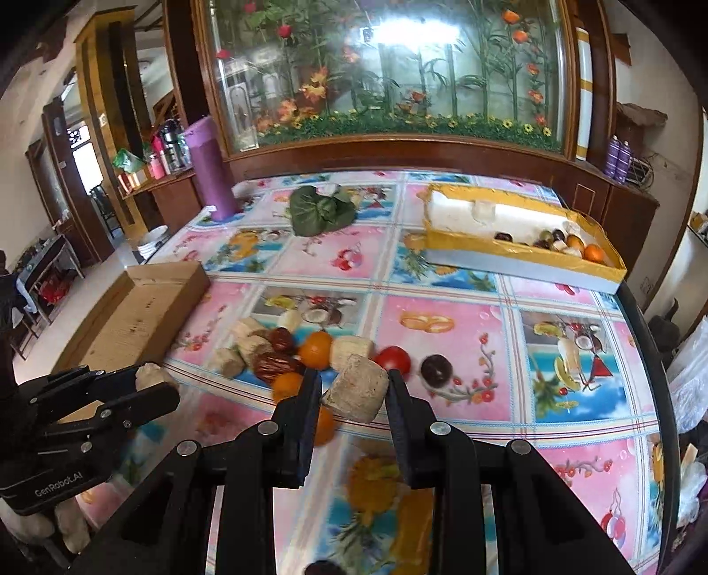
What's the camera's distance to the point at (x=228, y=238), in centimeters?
I'd say 43.8 cm.
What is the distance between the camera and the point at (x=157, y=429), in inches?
Close to 7.6 in.
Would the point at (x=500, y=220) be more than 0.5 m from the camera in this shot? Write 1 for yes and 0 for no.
0
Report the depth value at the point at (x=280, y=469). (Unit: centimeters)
6.4 cm.
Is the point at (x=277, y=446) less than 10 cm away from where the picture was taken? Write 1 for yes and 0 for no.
1
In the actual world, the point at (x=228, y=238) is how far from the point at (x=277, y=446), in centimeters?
Around 44.3 cm.
